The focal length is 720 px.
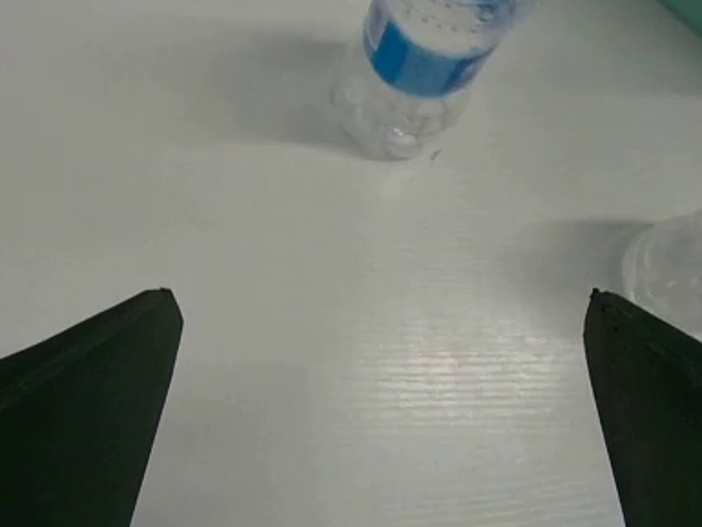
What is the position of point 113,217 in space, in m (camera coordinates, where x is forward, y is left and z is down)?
(0.360, 0.116, -0.023)

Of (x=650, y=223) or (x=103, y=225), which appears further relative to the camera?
(x=650, y=223)

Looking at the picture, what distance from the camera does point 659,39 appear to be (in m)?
0.420

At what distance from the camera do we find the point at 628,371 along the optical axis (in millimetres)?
120

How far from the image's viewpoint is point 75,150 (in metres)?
0.364

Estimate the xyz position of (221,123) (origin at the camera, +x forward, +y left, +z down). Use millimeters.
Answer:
(376, 67, -74)

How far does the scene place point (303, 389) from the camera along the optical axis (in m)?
0.356

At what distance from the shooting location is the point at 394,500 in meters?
0.352

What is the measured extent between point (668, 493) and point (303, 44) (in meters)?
0.334

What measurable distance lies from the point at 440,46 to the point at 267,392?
0.609 feet

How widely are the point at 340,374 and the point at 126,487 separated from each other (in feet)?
0.762

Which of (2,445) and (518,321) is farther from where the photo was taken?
(518,321)

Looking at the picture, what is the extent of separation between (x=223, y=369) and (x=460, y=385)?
11.8cm

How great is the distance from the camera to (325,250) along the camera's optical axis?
0.370 metres

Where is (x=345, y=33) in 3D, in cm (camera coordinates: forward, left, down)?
(39.4, 0.3, -12.8)

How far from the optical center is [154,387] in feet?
0.474

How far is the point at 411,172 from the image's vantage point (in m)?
0.384

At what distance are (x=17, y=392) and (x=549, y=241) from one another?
330 mm

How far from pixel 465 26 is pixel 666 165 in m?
0.215

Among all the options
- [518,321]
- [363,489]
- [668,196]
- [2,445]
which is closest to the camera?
[2,445]

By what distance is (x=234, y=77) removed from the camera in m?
0.381

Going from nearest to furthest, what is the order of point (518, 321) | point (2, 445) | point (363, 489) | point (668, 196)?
point (2, 445), point (363, 489), point (518, 321), point (668, 196)
